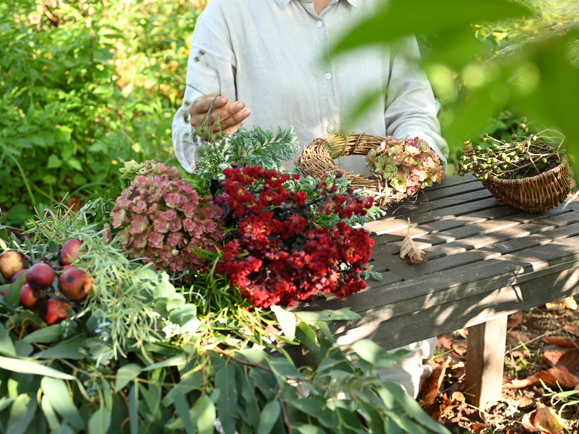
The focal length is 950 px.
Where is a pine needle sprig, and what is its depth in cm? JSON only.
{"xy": [244, 153], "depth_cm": 203.9}
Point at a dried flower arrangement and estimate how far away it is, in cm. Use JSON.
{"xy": [290, 239], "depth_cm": 184.0}
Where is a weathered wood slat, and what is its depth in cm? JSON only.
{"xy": [488, 272], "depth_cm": 198.2}
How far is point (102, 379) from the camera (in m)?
1.60
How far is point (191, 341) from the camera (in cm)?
171.5
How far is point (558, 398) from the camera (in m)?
2.81
